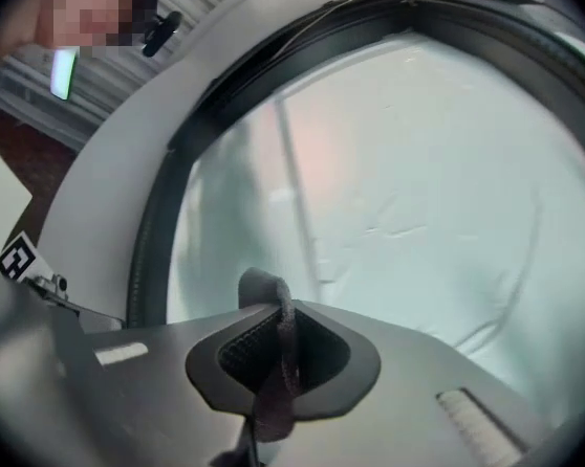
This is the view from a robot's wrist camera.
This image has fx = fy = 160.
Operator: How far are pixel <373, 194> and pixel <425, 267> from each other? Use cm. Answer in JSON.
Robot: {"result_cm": 8.5}
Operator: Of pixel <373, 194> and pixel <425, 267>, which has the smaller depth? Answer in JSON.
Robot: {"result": "pixel <425, 267>"}
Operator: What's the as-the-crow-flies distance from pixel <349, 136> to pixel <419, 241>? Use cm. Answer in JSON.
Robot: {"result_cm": 15.8}
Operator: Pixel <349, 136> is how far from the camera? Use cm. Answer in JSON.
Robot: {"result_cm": 18.5}
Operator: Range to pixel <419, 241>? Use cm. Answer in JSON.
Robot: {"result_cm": 11.5}
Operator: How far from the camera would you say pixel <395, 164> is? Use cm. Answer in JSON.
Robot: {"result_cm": 14.3}
